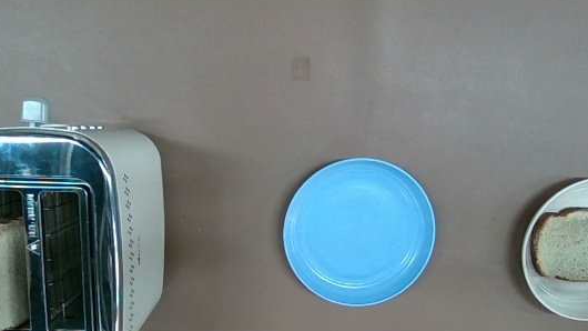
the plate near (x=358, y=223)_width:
198 mm.
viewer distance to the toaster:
385 mm.
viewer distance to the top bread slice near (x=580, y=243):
567 mm.
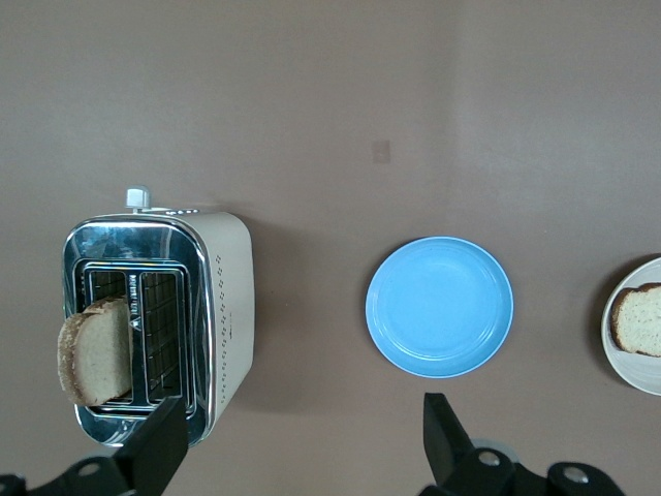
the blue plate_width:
197 mm.
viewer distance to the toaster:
387 mm.
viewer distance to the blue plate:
558 mm.
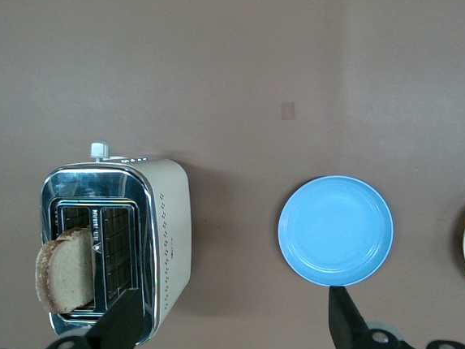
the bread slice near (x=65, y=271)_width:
70 mm.
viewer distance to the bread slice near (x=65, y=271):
384 mm.
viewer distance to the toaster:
393 mm.
